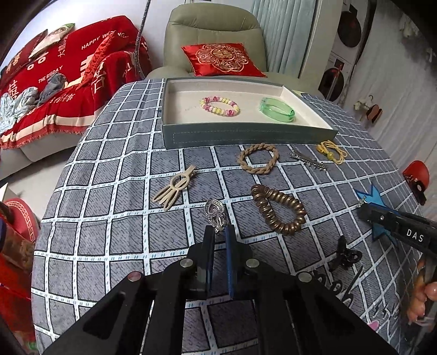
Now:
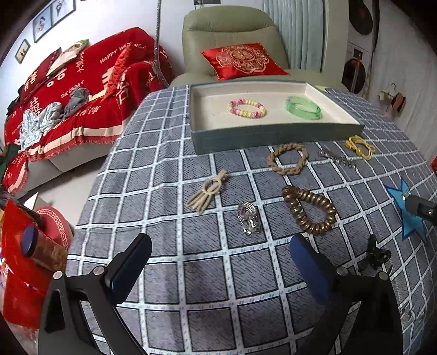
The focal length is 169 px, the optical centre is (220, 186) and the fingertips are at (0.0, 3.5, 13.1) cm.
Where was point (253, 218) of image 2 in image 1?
[221, 216]
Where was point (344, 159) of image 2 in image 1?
[315, 162]
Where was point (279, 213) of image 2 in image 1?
[248, 212]
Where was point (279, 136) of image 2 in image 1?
[251, 135]
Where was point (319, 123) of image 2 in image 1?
[291, 126]
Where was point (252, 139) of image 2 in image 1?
[223, 137]
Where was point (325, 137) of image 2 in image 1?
[297, 140]
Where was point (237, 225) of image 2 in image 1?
[205, 223]
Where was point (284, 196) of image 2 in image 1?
[253, 195]
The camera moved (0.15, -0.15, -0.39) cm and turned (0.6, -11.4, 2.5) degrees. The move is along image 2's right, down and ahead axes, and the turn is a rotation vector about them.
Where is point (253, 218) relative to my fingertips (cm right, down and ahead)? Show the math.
In image 1: (221, 216)
Lens distortion: small
Without the rotation = (221, 216) rotated by (-0.6, 11.4, -2.5) degrees = (257, 218)
Disparity in x = 257 - 253 = 4 px, too small to triangulate
Depth: about 15.1 cm
Right of the camera = (x - centre x) * depth / focal length = (253 - 220) * 15.1 / 169 = 2.9 cm
Down from the camera = (y - centre y) * depth / focal length = (218 - 186) * 15.1 / 169 = 2.9 cm
From the fingertips = (right, down, depth) - fingertips = (2.9, 2.9, 15.1) - (0.0, 3.5, 13.1) = (2.9, -0.6, 2.0) cm
Between the fingers? no
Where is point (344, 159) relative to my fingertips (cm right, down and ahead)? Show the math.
In image 1: (315, 162)
Lens distortion: too large to triangulate
Depth: about 18.6 cm
Right of the camera: about 17.2 cm
Down from the camera: about -3.8 cm
From the fingertips = (right, down, depth) - fingertips = (17.2, -3.8, 18.6) - (0.0, 3.5, 13.1) = (17.2, -7.3, 5.5) cm
Between the fingers? no
